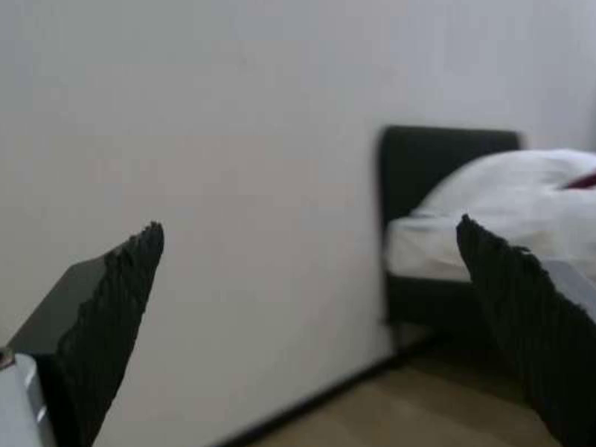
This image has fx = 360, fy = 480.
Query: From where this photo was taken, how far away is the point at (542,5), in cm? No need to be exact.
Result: The point at (542,5) sits about 239 centimeters away.
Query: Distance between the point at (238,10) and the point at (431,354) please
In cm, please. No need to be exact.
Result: Somewhere around 131 centimeters.
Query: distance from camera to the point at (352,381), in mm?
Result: I'd say 1455 millimeters.
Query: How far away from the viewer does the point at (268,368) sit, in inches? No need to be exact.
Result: Roughly 49 inches.
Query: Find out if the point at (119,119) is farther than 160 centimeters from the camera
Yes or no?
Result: No.
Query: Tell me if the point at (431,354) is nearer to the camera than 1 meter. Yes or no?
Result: No.
